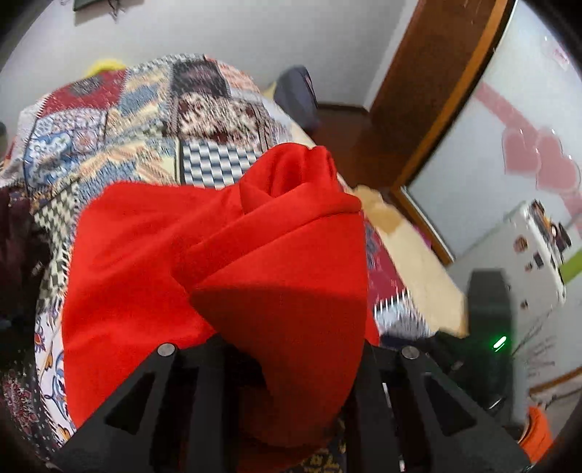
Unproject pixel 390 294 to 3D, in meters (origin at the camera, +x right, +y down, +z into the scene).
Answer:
(0.126, 0.075, 0.260)

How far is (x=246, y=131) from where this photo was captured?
414mm

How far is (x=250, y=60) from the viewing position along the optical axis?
106.0 centimetres

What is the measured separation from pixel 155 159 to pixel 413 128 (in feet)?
6.052

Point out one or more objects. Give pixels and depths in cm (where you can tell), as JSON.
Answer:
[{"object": "patchwork bedspread", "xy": [120, 120], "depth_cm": 33.1}, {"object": "big red garment", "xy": [153, 262]}]

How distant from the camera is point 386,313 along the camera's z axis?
242 mm

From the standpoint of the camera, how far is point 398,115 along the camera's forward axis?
60.51 inches

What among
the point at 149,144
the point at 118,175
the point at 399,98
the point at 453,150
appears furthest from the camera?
the point at 399,98

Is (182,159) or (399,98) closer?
(182,159)

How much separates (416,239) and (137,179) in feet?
1.379

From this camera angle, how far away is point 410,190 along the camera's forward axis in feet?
3.602

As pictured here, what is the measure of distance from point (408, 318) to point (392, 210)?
0.199 metres

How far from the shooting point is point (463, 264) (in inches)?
24.66

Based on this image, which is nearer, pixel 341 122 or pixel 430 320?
pixel 430 320

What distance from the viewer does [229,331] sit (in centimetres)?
6.6

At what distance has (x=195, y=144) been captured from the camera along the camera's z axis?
0.298 m

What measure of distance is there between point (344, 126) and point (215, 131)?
1525mm

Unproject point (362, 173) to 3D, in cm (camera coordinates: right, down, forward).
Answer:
(43.2, -37.7, 127.7)
